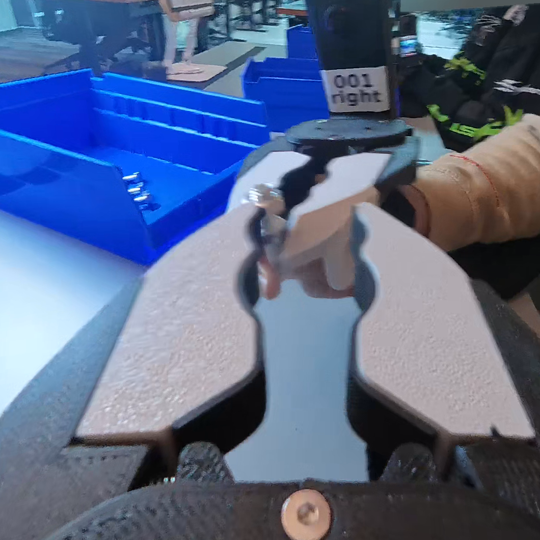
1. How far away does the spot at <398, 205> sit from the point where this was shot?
Approx. 7.9 inches
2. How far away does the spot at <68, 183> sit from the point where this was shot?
Approx. 14.2 inches
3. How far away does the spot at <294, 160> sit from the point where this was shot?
Approx. 8.3 inches
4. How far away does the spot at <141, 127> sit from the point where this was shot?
Approx. 21.8 inches
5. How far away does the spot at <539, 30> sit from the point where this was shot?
Approx. 29.5 inches
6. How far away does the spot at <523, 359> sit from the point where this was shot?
Approx. 2.9 inches
